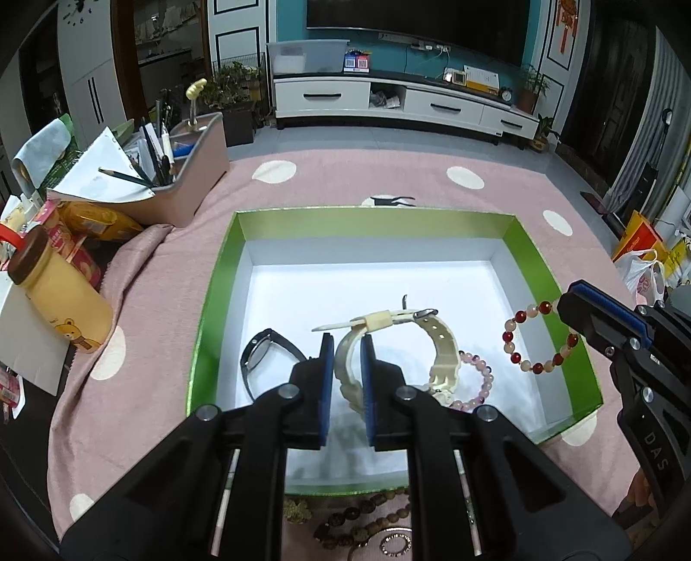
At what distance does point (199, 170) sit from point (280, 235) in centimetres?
19.6

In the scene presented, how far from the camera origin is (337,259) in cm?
26.5

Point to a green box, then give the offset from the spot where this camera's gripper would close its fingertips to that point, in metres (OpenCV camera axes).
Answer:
[375,215], offset (0.026, -0.085, 0.094)

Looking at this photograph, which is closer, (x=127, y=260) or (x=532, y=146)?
(x=127, y=260)

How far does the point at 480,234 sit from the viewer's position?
0.249 metres

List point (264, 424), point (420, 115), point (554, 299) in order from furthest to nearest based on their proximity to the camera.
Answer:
point (420, 115)
point (554, 299)
point (264, 424)

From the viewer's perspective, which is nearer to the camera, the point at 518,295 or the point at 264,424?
the point at 264,424

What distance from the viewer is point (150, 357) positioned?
0.633 ft

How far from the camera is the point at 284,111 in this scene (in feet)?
4.751

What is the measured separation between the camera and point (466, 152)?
1521 mm

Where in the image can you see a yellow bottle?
[61,298]

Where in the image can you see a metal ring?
(394, 544)

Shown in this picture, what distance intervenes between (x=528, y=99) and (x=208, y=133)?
95.25 inches

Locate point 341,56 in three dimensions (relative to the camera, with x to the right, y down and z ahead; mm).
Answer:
(-25, -1320, 1211)

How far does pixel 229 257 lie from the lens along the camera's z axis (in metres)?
0.197

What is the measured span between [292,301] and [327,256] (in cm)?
5.6

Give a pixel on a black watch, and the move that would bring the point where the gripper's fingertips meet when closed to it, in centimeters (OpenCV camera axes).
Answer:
(258, 353), offset (-6.8, 2.8, 6.5)

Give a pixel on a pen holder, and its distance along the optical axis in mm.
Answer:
(189, 185), 294 mm

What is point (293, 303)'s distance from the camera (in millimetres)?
240

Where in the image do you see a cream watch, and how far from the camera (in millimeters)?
(440, 346), 138 millimeters

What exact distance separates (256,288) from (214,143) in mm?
256

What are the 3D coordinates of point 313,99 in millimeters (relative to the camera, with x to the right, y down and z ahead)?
(-202, -1094, 1401)

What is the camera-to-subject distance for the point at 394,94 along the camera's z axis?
148.5 cm
